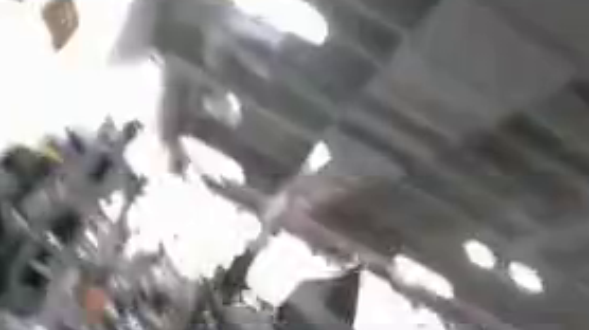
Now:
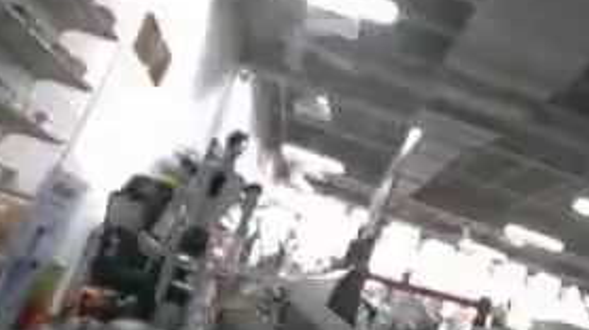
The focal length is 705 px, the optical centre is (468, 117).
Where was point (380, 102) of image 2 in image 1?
[291, 115]
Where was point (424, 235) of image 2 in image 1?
[312, 254]
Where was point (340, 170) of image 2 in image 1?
[238, 176]
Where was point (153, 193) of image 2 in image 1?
[31, 166]
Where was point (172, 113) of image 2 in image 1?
[68, 86]
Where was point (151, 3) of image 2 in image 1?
out of view
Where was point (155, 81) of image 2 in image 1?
[56, 50]
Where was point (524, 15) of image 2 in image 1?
[448, 57]
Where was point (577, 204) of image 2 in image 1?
[471, 250]
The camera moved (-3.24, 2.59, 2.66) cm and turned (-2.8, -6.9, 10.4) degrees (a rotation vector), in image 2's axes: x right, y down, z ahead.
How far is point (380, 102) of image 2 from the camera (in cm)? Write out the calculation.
In image 1: (291, 115)
Lens distortion: small
With the camera's turn undone = (291, 115) rotated by (2.8, 6.9, -10.4) degrees = (378, 105)
Disparity in y = 105 - 102 = 3 px, too small to triangulate
Depth by eye ≈ 970.5 cm
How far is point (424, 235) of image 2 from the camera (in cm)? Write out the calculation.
In image 1: (312, 254)
Lens distortion: small
With the camera's turn undone = (312, 254) rotated by (2.8, 6.9, -10.4) degrees = (423, 234)
Disparity in x = 423 - 424 = -1 px, too small to triangulate
Depth by eye ≈ 986.9 cm
